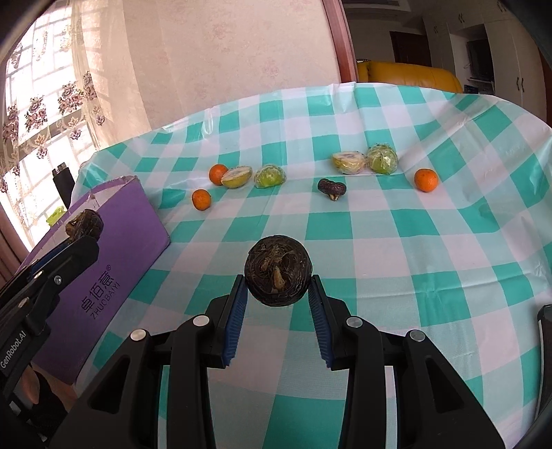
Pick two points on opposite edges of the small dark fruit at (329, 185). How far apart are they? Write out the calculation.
Actual size ≈ 3.8 cm
Endpoints: (321, 179), (342, 195)
Size in pixels = √((342 - 321)² + (195 - 179)²) = 26 px
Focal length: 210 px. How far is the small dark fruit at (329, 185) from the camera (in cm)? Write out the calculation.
Distance from the camera = focal length × actual size / size in pixels = 210 × 3.8 / 26 = 30.7 cm
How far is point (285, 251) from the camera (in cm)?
11.2
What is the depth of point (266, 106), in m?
0.440
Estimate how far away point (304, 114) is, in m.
0.424
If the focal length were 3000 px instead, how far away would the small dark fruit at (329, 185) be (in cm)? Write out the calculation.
Distance from the camera = focal length × actual size / size in pixels = 3000 × 3.8 / 26 = 438.5 cm
